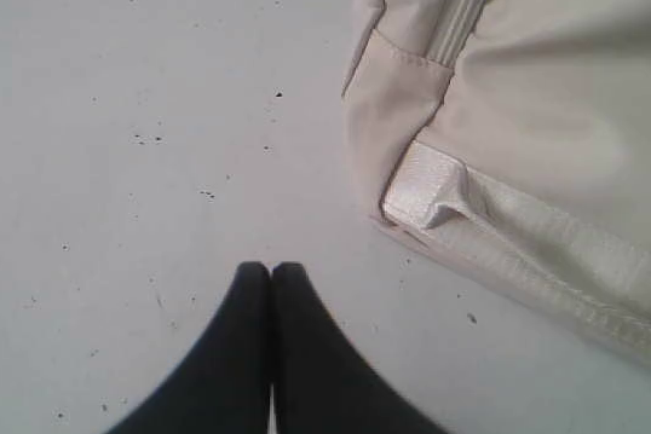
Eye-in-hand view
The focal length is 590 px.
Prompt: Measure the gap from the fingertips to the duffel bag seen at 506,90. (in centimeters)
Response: Approximately 18.5 centimeters.

